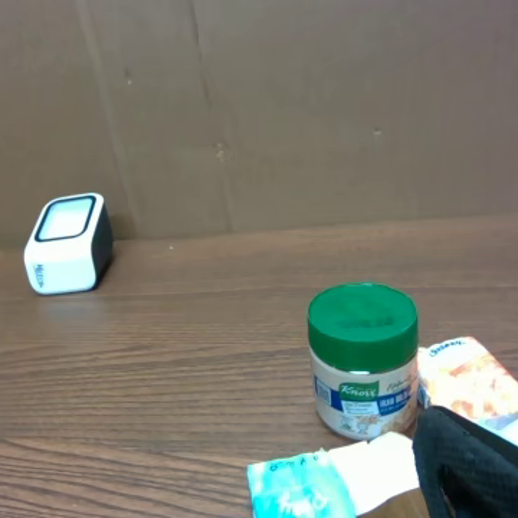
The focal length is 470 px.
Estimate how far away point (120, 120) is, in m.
0.621
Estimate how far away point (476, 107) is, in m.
0.495
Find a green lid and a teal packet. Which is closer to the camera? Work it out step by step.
Green lid: at (361, 314), depth ~ 28.4 cm
Teal packet: at (298, 488), depth ~ 24.6 cm
Comparison: 24.6 < 28.4
Closer to the camera: teal packet
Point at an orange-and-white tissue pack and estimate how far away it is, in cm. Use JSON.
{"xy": [471, 386], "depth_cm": 29.2}
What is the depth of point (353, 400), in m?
0.283
